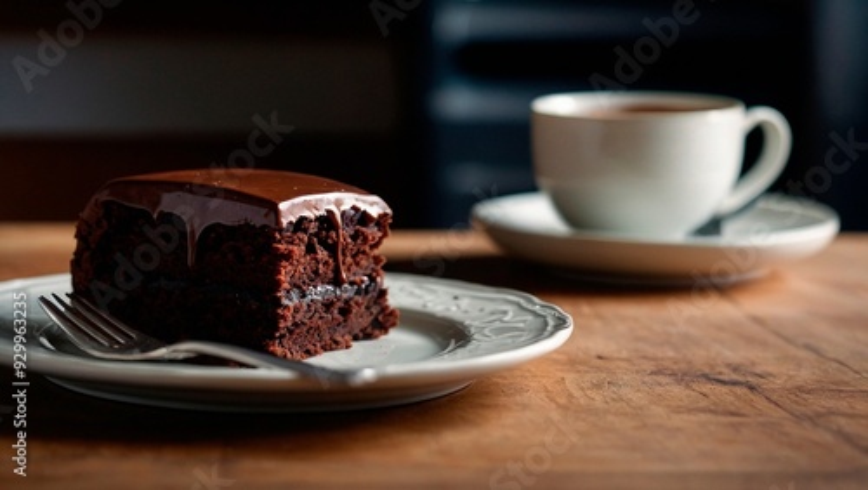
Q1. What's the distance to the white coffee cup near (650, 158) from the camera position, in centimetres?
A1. 86.7 cm

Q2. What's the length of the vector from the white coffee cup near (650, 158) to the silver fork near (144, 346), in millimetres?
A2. 306 mm

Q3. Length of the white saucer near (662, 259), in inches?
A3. 5.8 in

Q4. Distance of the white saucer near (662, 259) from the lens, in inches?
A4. 32.2 in

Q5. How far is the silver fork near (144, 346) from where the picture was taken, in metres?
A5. 0.634 m

